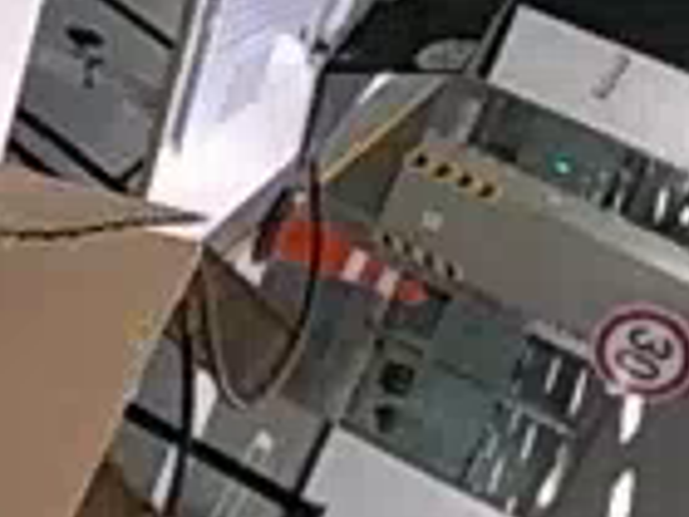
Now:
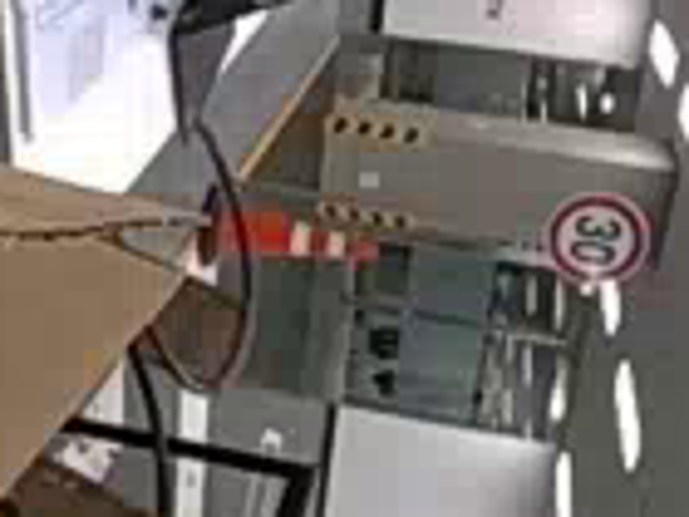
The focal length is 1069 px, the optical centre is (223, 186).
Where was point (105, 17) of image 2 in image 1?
[276, 45]
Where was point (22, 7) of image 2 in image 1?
[210, 25]
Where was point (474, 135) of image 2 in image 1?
[547, 208]
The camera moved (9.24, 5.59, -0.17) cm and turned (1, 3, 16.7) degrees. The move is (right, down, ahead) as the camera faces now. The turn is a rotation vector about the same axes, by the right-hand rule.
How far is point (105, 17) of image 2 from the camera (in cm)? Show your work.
In image 1: (276, 45)
Lens distortion: small
With the camera's turn undone = (276, 45) rotated by (-1, -3, -16.7) degrees = (181, 63)
Shift in x = 181 - 105 = 76 px
Pixels from centre = 181 - 223 = -42 px
Depth = (focal length × move right - pixels from centre × move ahead) / shift = (1069 × 9.24 - (-42) × (-0.17)) / 76 = (9877.56 - 7.14) / 76 = 9870.42 / 76 = 129.9 cm
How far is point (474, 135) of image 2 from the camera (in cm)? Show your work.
In image 1: (547, 208)
Lens distortion: small
With the camera's turn undone = (547, 208) rotated by (-1, -3, -16.7) degrees = (483, 141)
Shift in x = 483 - 474 = 9 px, too small to triangulate
Depth by eye ≈ 791.7 cm
